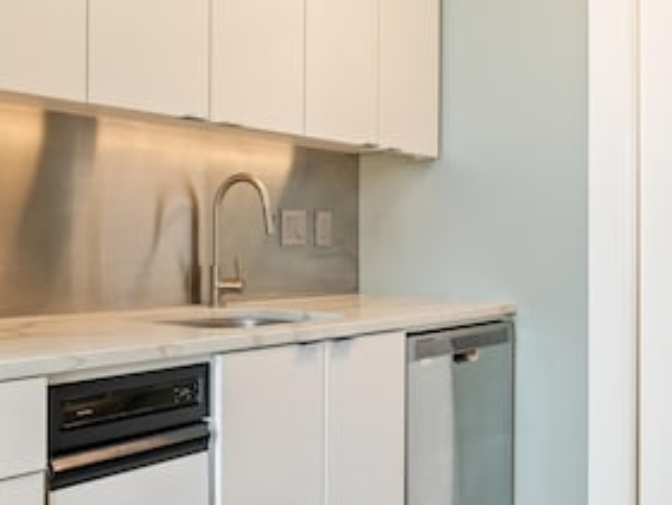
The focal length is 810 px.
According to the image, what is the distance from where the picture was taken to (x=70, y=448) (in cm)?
143

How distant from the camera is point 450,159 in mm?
2948

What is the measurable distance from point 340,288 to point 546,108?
100cm

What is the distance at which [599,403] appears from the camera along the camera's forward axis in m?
2.57

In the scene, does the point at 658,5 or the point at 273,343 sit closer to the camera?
the point at 273,343

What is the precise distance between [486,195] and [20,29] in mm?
1709

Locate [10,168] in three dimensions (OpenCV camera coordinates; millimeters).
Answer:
(-826, -212, 2005)

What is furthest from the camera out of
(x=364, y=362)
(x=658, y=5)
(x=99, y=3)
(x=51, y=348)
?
(x=658, y=5)

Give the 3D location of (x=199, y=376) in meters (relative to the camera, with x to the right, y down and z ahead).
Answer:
(-0.29, 0.26, 1.68)

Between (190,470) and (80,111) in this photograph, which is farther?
(80,111)

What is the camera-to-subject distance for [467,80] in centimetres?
291

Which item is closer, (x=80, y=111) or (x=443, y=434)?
(x=80, y=111)

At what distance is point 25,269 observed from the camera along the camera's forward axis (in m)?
2.04

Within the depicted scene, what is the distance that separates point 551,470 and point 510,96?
126cm

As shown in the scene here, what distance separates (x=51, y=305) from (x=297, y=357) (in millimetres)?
699

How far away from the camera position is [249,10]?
2179mm

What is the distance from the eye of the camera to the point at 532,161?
2.75m

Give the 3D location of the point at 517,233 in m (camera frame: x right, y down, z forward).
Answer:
(0.61, -0.06, 2.78)

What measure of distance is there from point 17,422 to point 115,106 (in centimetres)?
82

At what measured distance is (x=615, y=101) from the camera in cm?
255

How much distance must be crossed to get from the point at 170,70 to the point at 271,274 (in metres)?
1.01

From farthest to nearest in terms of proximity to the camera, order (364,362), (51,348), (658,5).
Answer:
(658,5) > (364,362) > (51,348)

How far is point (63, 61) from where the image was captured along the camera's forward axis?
5.63ft
